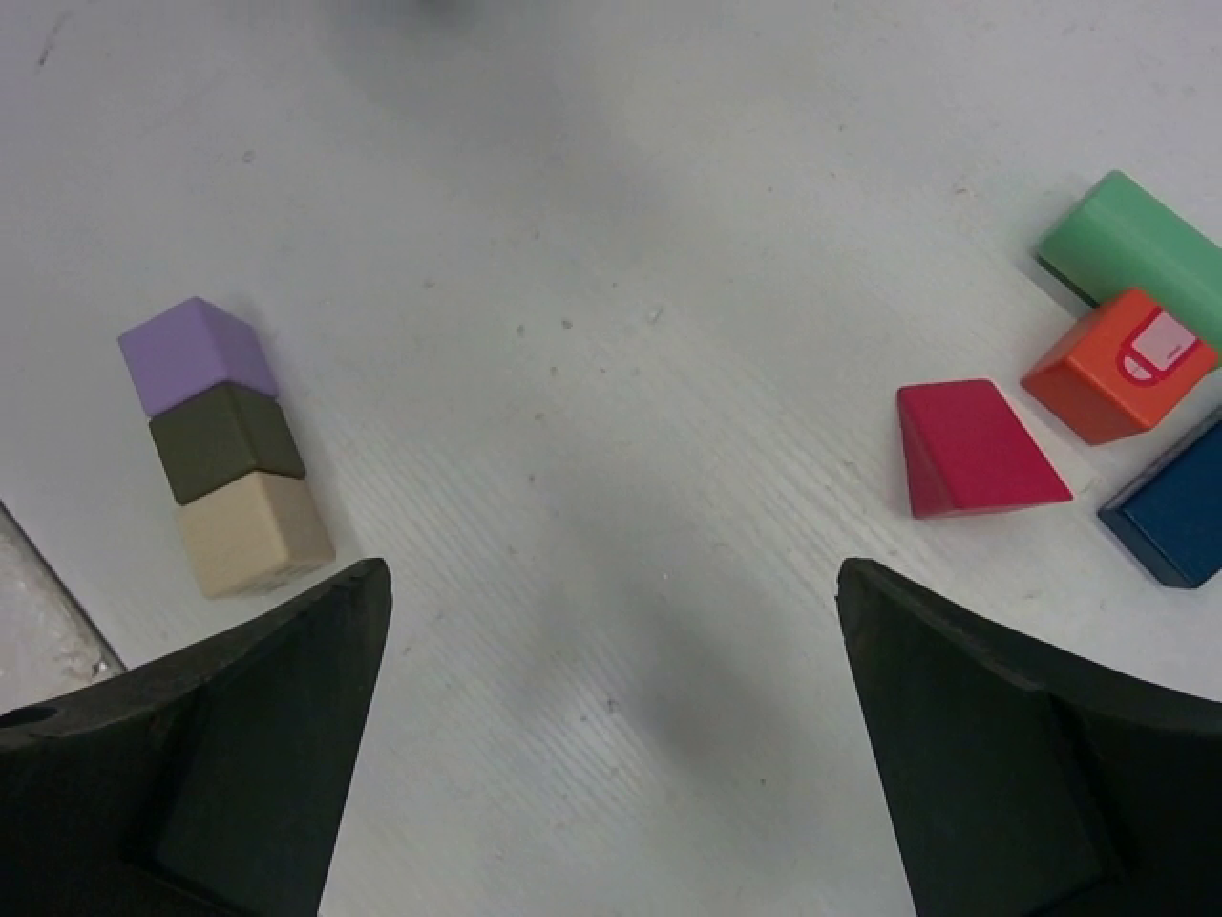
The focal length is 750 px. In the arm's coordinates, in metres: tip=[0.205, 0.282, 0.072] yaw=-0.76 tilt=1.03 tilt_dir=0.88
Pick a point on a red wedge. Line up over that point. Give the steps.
Red wedge: at (974, 446)
Spot straight below the gripper: (654, 568)
Offset right in the picture ≈ 0.091 m
Offset up in the picture ≈ 0.032 m
Picture right, in the arm's axes = (cos(yaw), sin(yaw)) = (cos(-0.76), sin(-0.76)) = (0.725, -0.689)
Picture up, in the arm's axes = (-sin(yaw), cos(yaw)) = (0.689, 0.725)
Move = offset right · picture right + offset up · picture up = 0.091 · (0.725, -0.689) + 0.032 · (0.689, 0.725) = (0.088, -0.039) m
Goal = tip + move = (0.205, 0.282) + (0.088, -0.039) = (0.293, 0.243) m
Length of the move = √(0.088² + (-0.039)²) = 0.096 m
Already lined up (within 0.02 m)? 0.096 ≥ 0.02, so no
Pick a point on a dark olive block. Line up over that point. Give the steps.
Dark olive block: at (226, 438)
Spot straight below the gripper: (654, 568)
Offset right in the picture ≈ -0.126 m
Offset up in the picture ≈ 0.038 m
Picture right, in the arm's axes = (cos(yaw), sin(yaw)) = (cos(-0.76), sin(-0.76)) = (0.725, -0.689)
Picture up, in the arm's axes = (-sin(yaw), cos(yaw)) = (0.689, 0.725)
Move = offset right · picture right + offset up · picture up = -0.126 · (0.725, -0.689) + 0.038 · (0.689, 0.725) = (-0.065, 0.114) m
Goal = tip + move = (0.205, 0.282) + (-0.065, 0.114) = (0.140, 0.396) m
Length of the move = √((-0.065)² + 0.114²) = 0.131 m
Already lined up (within 0.02 m)? 0.131 ≥ 0.02, so no
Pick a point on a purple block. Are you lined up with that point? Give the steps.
Purple block: at (195, 352)
Spot straight below the gripper: (654, 568)
Offset right in the picture ≈ -0.138 m
Offset up in the picture ≈ 0.064 m
Picture right, in the arm's axes = (cos(yaw), sin(yaw)) = (cos(-0.76), sin(-0.76)) = (0.725, -0.689)
Picture up, in the arm's axes = (-sin(yaw), cos(yaw)) = (0.689, 0.725)
Move = offset right · picture right + offset up · picture up = -0.138 · (0.725, -0.689) + 0.064 · (0.689, 0.725) = (-0.056, 0.141) m
Goal = tip + move = (0.205, 0.282) + (-0.056, 0.141) = (0.149, 0.423) m
Length of the move = √((-0.056)² + 0.141²) = 0.152 m
Lined up (within 0.02 m)? 0.152 ≥ 0.02, so no
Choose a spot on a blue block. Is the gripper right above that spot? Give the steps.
Blue block: at (1169, 505)
Spot straight below the gripper: (654, 568)
Offset right in the picture ≈ 0.145 m
Offset up in the picture ≈ 0.017 m
Picture right, in the arm's axes = (cos(yaw), sin(yaw)) = (cos(-0.76), sin(-0.76)) = (0.725, -0.689)
Picture up, in the arm's axes = (-sin(yaw), cos(yaw)) = (0.689, 0.725)
Move = offset right · picture right + offset up · picture up = 0.145 · (0.725, -0.689) + 0.017 · (0.689, 0.725) = (0.117, -0.088) m
Goal = tip + move = (0.205, 0.282) + (0.117, -0.088) = (0.322, 0.194) m
Length of the move = √(0.117² + (-0.088)²) = 0.146 m
Lined up (within 0.02 m)? 0.146 ≥ 0.02, so no
